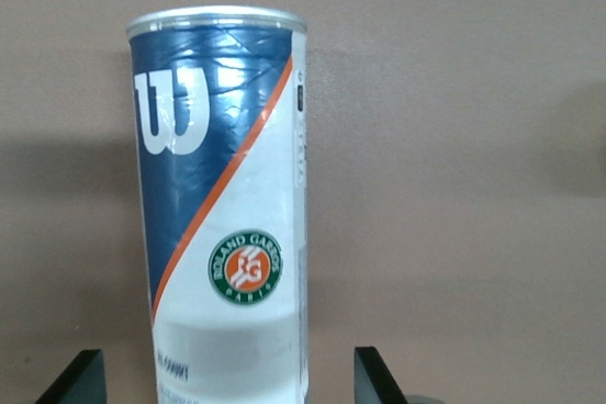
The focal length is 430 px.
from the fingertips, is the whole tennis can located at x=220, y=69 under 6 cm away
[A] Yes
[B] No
[B]

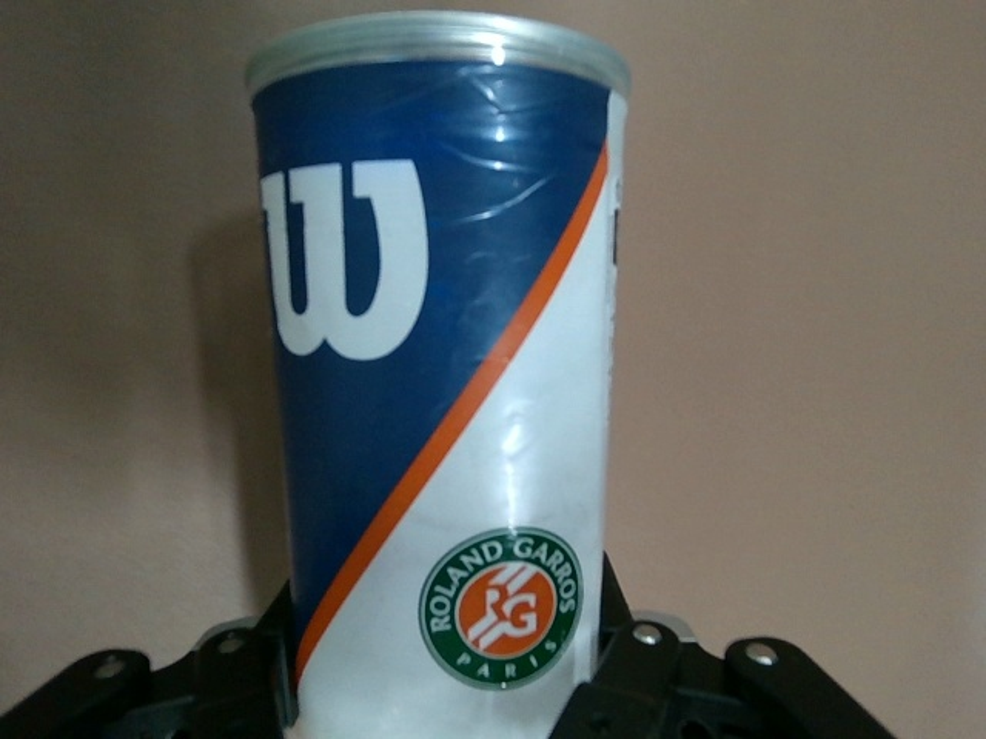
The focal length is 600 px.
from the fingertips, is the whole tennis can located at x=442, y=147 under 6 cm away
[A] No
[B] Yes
[A]

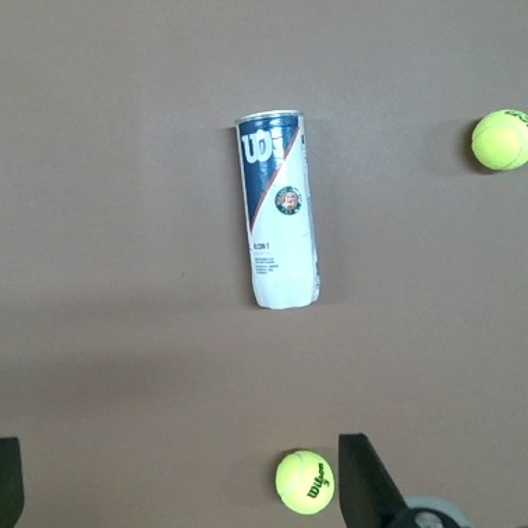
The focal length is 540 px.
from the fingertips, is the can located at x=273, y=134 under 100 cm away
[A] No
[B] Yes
[B]

